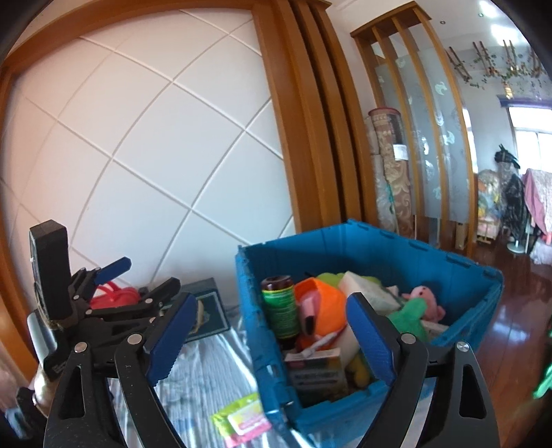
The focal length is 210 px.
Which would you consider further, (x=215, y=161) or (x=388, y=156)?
(x=388, y=156)

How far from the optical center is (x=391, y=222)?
1.102 meters

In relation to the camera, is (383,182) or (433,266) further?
(383,182)

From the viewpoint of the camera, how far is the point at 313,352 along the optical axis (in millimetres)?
270

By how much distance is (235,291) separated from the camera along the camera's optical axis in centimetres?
95.6

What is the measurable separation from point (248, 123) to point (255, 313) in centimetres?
84.6

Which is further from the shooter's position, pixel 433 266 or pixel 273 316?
pixel 433 266

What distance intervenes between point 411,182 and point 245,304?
1306 mm

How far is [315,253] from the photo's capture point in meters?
0.714

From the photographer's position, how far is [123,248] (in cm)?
71.9

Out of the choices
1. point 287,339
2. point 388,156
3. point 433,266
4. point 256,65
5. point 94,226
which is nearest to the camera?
point 287,339

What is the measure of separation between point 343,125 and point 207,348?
1.108m

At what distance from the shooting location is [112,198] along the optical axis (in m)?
0.679

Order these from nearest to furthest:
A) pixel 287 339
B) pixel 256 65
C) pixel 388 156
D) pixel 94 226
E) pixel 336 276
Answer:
1. pixel 287 339
2. pixel 336 276
3. pixel 94 226
4. pixel 256 65
5. pixel 388 156

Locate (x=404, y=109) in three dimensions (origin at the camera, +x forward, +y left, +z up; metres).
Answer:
(1.108, -0.868, 0.787)

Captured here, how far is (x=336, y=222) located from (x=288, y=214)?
232 millimetres

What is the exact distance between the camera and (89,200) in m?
0.627

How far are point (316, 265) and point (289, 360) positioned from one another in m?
0.467

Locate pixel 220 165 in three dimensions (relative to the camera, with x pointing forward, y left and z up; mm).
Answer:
(865, 235, 251)

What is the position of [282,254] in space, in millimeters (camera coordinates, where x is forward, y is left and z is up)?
(690, -21, -98)

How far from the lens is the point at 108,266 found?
19.8 centimetres

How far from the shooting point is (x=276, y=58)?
79.1 centimetres

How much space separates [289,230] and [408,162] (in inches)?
34.05
